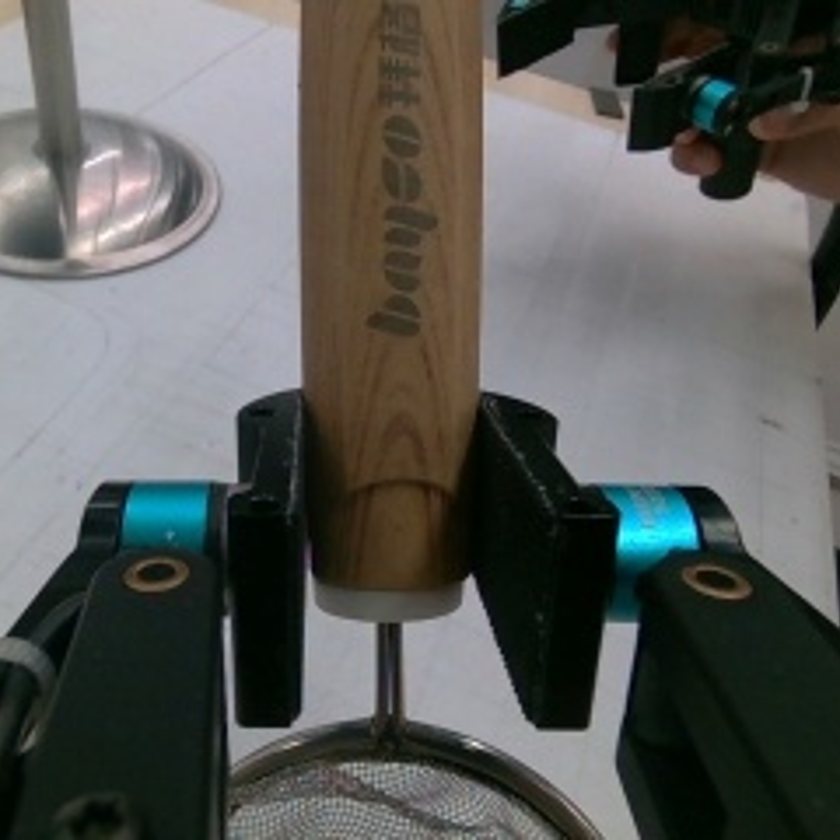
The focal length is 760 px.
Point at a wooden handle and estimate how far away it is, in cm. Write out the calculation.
Pixel: (390, 50)
Edge pixels: (302, 301), (477, 301)
Apparent span = 477 − 302 = 175 px
Actual span ≈ 2.0 cm
Distance from the camera = focal length × actual span ÷ apparent span = 760 × 2.0 ÷ 175 = 8.7 cm
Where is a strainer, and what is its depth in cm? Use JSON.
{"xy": [383, 778], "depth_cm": 8.7}
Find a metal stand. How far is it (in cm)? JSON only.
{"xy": [54, 190], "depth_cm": 35.5}
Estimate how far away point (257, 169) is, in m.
0.41
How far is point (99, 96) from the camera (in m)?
0.44
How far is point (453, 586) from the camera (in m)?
0.09
